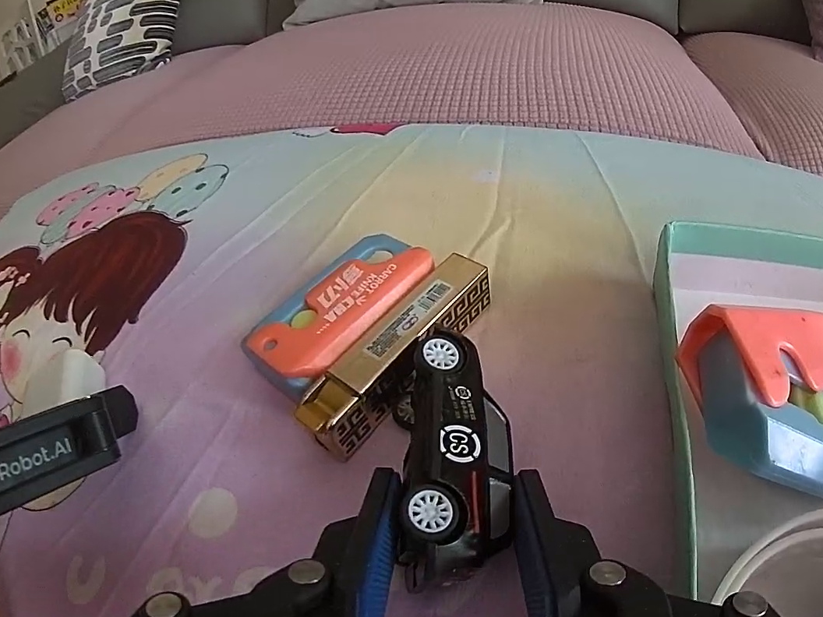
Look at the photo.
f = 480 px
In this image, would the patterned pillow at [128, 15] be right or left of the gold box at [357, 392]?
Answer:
Left
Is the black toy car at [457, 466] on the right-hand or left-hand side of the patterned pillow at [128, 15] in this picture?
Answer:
Right
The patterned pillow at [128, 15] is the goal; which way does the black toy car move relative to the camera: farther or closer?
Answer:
Farther
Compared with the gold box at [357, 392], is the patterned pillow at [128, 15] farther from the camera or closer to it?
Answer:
Farther
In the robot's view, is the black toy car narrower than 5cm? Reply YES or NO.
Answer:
YES
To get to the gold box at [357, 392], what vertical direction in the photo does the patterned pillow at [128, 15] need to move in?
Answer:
Down
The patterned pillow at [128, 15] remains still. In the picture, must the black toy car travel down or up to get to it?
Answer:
Up
